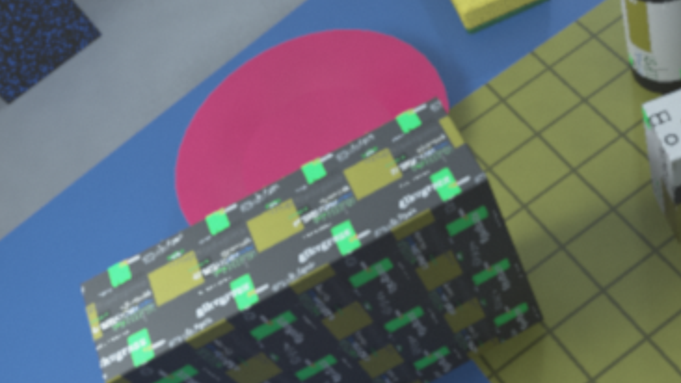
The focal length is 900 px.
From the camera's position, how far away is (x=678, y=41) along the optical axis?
0.570 metres

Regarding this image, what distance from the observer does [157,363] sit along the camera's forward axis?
44.7 centimetres

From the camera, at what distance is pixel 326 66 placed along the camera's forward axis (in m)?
0.730

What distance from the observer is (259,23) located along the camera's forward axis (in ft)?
7.250

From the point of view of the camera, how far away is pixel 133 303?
465 millimetres

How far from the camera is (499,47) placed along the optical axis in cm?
69.5

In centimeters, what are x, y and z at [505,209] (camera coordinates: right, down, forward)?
(11.2, 1.2, 61.0)

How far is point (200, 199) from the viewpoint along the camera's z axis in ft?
2.264

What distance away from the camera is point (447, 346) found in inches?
20.99

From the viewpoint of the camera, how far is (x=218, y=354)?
459 mm
